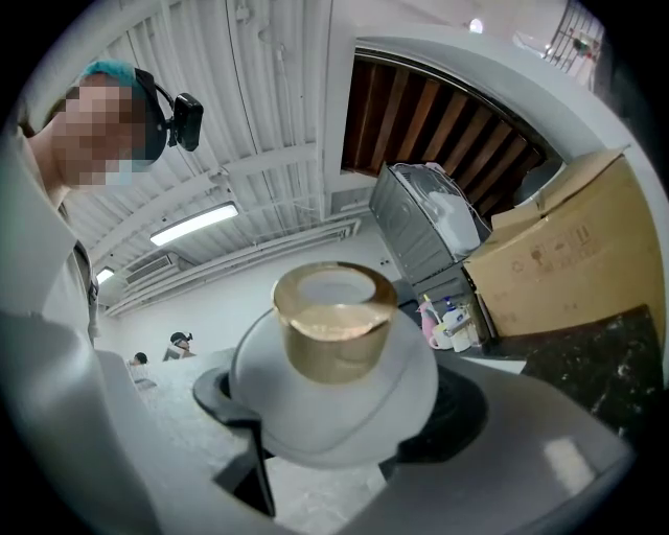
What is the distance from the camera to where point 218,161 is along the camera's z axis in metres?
1.24

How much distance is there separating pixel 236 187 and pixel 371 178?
1739 mm

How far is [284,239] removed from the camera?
233.9cm

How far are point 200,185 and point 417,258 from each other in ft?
7.03

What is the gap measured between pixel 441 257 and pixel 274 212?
224.0 cm

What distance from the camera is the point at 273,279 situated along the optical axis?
2563 millimetres

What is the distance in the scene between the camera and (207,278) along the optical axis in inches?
93.86

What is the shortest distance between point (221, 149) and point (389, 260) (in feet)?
9.57

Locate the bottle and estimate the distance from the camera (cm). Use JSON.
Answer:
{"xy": [457, 328], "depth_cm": 40.3}

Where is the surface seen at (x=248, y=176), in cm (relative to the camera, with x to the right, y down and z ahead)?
(-101.7, -105.3, 155.7)

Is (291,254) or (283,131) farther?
(291,254)

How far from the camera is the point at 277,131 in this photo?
4.075 feet

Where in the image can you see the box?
(554, 260)

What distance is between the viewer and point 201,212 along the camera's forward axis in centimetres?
137.0

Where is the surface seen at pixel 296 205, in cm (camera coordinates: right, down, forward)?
(-59.5, -92.6, 226.7)

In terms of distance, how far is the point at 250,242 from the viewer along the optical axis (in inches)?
101.98

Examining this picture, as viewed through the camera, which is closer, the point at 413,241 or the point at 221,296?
the point at 413,241

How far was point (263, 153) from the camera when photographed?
1390 millimetres

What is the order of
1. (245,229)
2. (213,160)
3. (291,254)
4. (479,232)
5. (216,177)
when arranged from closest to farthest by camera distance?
1. (479,232)
2. (216,177)
3. (213,160)
4. (245,229)
5. (291,254)
